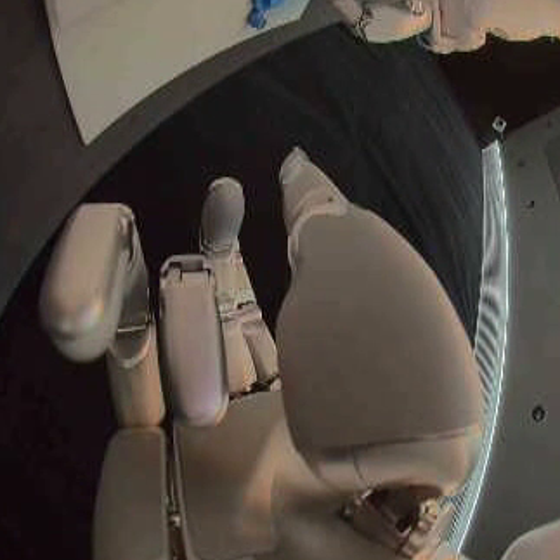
Checking the point at column 304, row 47 against the point at column 436, row 227, the farther from the camera turns out to be the point at column 436, row 227.
Going straight from the point at column 240, row 130 to the point at column 436, row 227 covers 118.6 cm.
The estimated depth of the point at column 224, row 143 from the camera is 34.0 cm.
Given the point at column 468, row 215 and the point at column 481, row 189, the farther one from the lens is the point at column 481, row 189.
From the lens, the point at column 240, row 130 is about 35.7 cm away.
The estimated depth of the point at column 465, row 186 from the camera is 151.8 cm.
